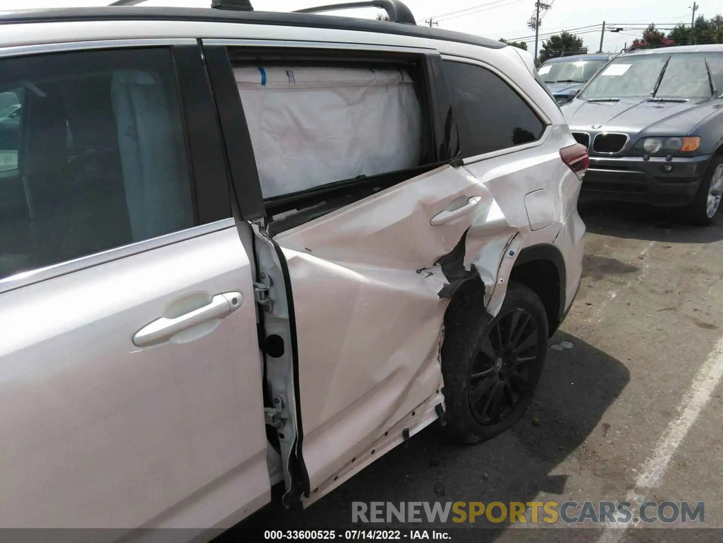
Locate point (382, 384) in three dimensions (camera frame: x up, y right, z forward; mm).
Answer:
(-433, 82, 2180)

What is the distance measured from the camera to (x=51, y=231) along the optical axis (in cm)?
144

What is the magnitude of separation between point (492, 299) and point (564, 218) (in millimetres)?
746

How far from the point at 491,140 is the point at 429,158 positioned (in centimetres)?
46

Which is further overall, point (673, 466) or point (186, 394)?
point (673, 466)

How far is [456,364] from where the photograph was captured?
101 inches

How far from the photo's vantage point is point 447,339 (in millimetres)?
2562

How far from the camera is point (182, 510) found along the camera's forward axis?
1.61 m

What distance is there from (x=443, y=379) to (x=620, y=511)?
0.96 m

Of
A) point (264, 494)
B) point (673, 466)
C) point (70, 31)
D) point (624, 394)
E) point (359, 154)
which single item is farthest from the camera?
point (624, 394)

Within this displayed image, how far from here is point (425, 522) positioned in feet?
8.08

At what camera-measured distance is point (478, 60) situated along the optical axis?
109 inches

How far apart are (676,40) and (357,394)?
6374 centimetres

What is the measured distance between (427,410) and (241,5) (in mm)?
1747

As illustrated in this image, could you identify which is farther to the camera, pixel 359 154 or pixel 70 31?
pixel 359 154

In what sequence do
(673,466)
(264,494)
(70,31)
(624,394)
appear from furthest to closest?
(624,394), (673,466), (264,494), (70,31)

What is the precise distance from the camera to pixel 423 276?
2268 millimetres

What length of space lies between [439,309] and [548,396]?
1.36 m

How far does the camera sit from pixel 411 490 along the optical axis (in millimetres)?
2621

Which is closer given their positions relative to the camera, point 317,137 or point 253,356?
point 253,356

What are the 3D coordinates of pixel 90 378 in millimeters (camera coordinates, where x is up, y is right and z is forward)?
(-252, -643, 1346)

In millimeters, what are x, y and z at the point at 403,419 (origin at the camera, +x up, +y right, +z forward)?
(-609, 175, 2342)

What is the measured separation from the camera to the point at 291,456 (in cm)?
186
